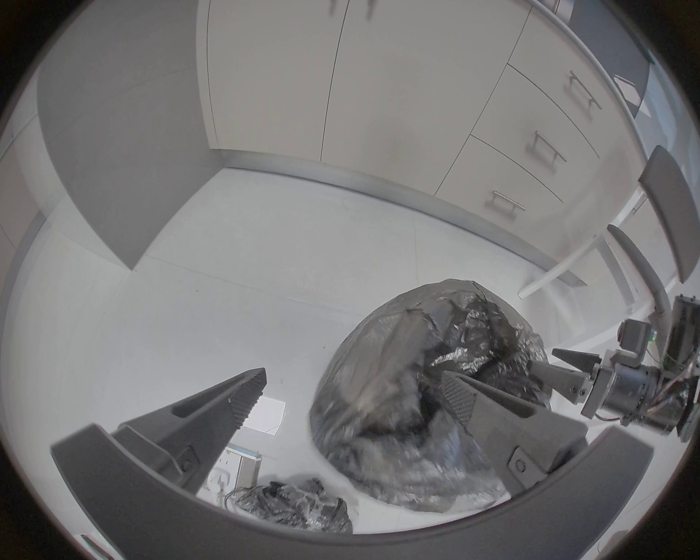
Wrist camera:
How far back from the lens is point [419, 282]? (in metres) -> 0.500 m.
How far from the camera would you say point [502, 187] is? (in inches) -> 17.9 in.
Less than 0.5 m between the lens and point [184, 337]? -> Yes.
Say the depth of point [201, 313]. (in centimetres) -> 33.9 cm.
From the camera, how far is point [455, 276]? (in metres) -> 0.545 m.
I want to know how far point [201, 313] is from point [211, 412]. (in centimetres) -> 39.8 cm.
